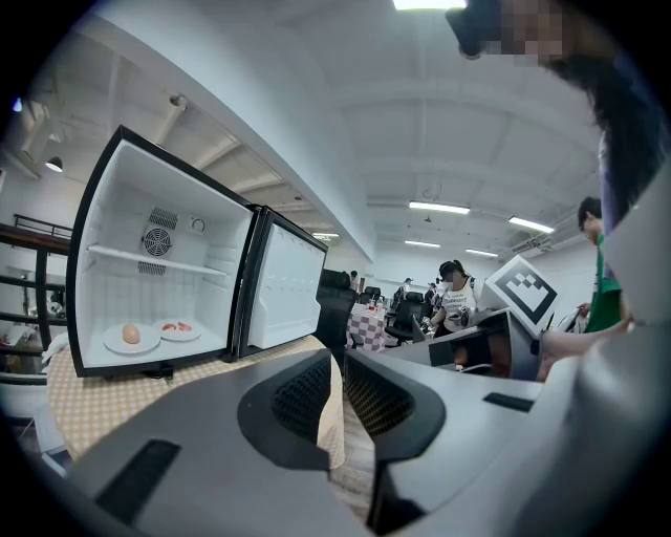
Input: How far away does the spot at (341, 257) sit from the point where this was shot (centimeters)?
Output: 520.6 centimeters.
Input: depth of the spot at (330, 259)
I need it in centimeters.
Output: 520.8 centimeters.
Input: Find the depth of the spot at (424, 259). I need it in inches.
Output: 203.9 inches.
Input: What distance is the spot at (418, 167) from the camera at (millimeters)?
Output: 2553 millimeters.
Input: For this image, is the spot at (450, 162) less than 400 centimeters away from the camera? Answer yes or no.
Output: Yes.
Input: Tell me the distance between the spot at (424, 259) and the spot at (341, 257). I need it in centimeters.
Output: 292.4 centimeters.
